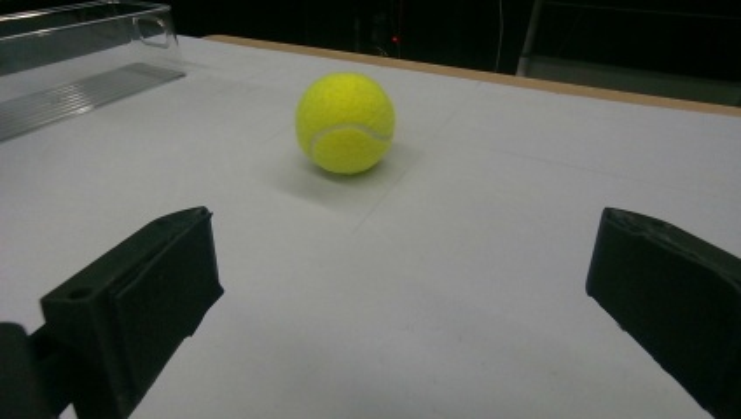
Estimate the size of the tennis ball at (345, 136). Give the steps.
Actual size ≈ 6.2 cm
Edge pixels: (345, 74), (345, 173)
Apparent size = 173 - 74 = 99 px
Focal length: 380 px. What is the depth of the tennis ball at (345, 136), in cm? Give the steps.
Depth = focal length · actual size / apparent size = 380 · 6.2 / 99 = 23.8 cm
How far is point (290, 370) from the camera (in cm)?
15.1
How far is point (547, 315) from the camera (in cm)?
17.1
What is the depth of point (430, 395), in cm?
14.2
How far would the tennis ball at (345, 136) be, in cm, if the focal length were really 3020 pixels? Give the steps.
Depth = focal length · actual size / apparent size = 3020 · 6.2 / 99 = 189.1 cm
